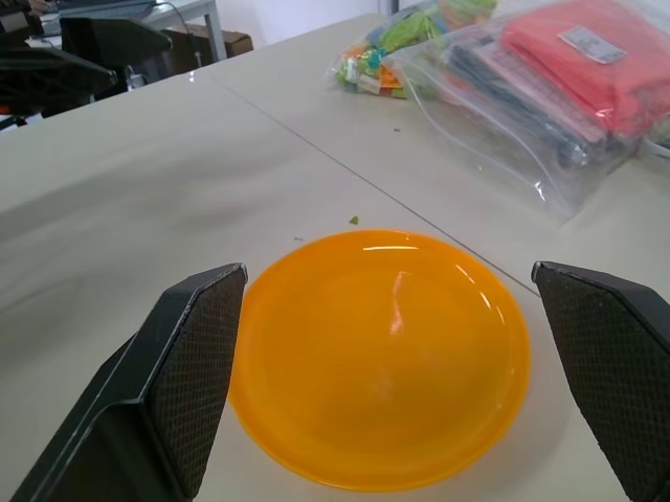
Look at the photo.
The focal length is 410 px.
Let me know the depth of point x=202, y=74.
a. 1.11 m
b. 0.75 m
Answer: b
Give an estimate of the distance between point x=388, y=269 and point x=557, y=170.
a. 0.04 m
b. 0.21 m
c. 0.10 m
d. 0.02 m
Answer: b
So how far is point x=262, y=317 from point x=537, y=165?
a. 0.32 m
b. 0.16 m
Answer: a
